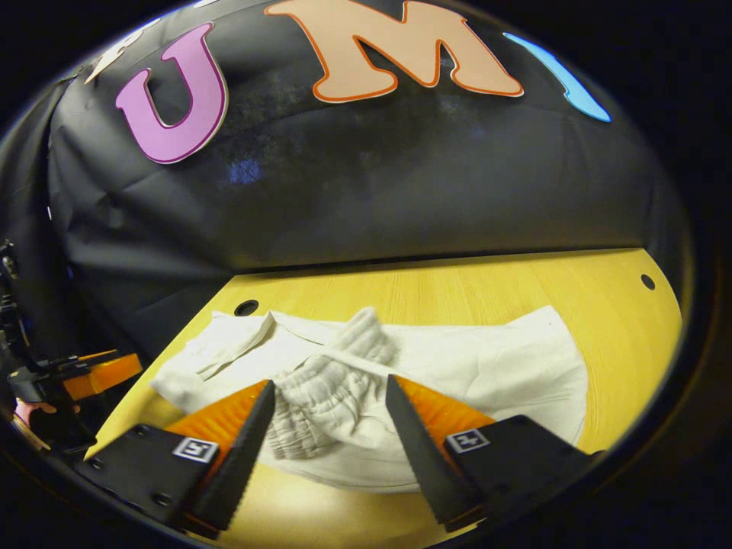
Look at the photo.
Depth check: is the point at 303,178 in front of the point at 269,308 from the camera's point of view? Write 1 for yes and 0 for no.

1

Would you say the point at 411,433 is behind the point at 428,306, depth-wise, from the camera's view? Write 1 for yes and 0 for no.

0

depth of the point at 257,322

Roughly 32.8 cm.

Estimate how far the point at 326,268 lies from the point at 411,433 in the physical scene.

Roughly 40.6 cm.

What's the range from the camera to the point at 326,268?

Roughly 47.1 cm.

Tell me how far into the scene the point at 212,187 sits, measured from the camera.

Roughly 31.5 cm.

